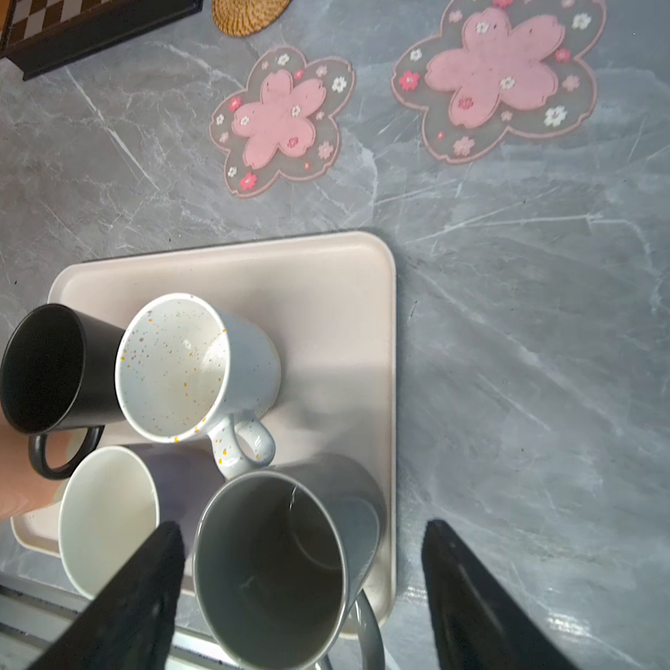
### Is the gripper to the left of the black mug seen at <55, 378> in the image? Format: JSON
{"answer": false}

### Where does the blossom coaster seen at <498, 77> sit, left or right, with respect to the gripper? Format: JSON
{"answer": "right"}

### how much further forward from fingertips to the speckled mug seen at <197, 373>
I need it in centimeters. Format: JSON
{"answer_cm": 21.3}

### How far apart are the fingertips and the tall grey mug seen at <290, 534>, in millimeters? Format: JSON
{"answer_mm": 199}

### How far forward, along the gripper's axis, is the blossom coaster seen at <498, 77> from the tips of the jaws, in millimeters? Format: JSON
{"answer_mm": 283}

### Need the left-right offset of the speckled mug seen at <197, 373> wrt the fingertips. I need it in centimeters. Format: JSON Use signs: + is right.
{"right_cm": -8.7}

